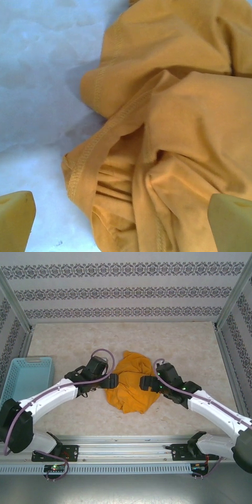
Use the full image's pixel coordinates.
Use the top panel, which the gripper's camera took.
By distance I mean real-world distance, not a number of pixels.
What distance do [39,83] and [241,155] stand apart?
0.635 feet

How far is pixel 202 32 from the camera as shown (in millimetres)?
226

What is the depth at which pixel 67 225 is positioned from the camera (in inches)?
7.46

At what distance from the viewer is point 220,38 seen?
22.6cm

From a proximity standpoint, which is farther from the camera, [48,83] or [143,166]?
[48,83]

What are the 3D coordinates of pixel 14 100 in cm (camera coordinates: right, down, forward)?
(-10.7, -2.4, 19.4)

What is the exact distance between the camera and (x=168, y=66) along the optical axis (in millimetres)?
199

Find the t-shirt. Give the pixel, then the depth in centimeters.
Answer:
[192, 120], 16.9 centimeters

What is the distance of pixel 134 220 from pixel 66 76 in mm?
152

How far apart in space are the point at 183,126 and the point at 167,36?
0.308ft

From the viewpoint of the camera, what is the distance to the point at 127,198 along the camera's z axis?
179 mm

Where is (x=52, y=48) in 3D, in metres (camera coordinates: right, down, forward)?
(-0.076, -0.081, 0.211)

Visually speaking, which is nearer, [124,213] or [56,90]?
[124,213]

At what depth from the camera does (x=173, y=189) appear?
0.522 feet

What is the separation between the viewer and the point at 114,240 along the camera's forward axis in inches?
7.31

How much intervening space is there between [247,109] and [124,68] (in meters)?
0.117

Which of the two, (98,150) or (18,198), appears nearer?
(18,198)

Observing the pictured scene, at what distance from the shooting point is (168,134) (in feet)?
0.546
